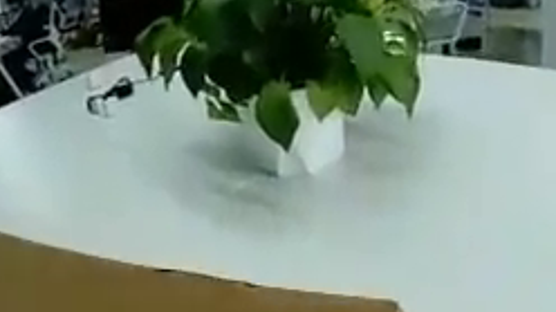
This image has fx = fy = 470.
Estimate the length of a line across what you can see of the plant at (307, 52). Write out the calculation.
Real size ≈ 35.5 cm
Edge pixels: (137, 48), (417, 55)
Size in the image = √((417 − 137)² + (55 − 48)²) = 280 px
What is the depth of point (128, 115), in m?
1.04
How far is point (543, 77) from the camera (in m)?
0.82
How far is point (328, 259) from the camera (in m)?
0.47
